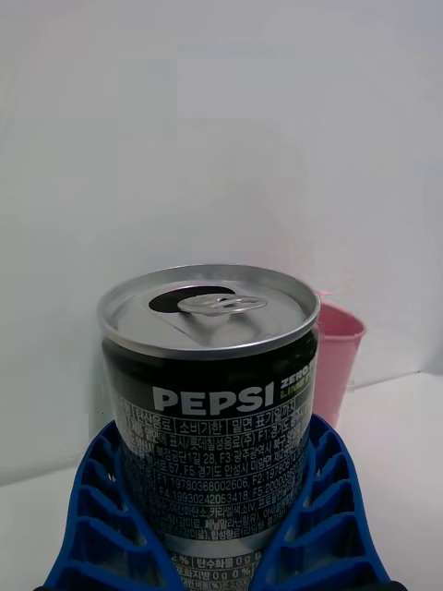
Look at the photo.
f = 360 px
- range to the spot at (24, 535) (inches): 14.6
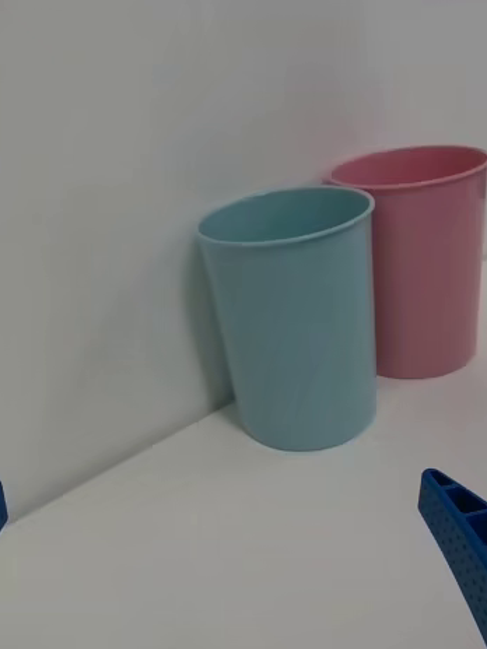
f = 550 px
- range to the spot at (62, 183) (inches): 18.5
